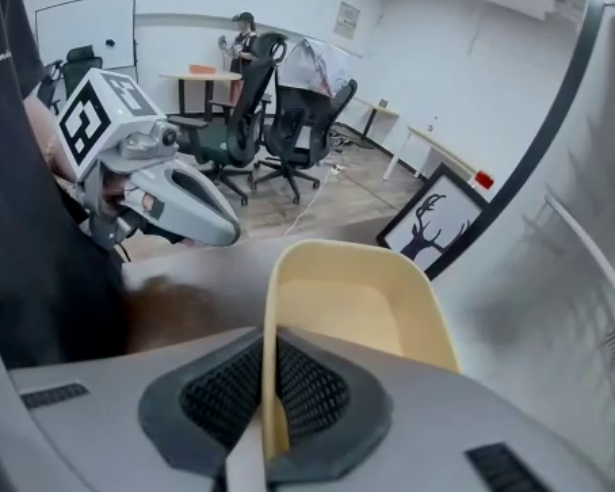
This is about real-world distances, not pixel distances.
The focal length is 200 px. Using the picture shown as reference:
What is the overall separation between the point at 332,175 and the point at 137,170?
2.320 metres

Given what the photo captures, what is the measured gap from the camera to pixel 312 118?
4.078ft

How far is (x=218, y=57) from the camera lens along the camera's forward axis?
1929mm

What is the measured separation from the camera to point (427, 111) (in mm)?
2607

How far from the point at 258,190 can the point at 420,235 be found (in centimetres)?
154.8

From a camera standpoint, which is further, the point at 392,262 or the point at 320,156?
the point at 320,156

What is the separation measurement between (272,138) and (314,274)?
1.462 meters

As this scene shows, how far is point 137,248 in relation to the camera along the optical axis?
3.310 ft

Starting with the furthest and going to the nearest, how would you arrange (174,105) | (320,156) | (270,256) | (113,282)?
(174,105) > (320,156) > (270,256) > (113,282)

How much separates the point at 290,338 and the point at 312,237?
0.988 feet

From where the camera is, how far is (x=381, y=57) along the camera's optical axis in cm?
275.1

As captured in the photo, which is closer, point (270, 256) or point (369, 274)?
point (369, 274)

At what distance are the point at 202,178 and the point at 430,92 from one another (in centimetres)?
375.2

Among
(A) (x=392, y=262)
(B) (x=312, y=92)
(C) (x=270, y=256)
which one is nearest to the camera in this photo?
(A) (x=392, y=262)

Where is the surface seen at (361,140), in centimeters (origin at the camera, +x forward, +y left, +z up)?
(350.8, -103.6, 192.5)

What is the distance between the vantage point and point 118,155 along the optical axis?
110 mm

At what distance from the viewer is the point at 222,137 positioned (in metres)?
1.170

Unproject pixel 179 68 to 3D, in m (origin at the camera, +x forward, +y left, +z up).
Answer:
(1.750, 1.575, 2.285)

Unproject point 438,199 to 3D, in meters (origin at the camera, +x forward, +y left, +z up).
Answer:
(0.341, -0.238, 0.078)

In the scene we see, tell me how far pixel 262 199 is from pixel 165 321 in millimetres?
1513

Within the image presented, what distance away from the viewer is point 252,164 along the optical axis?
1893mm

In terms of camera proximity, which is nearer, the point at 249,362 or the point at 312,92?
the point at 249,362

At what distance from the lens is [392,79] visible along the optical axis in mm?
2807
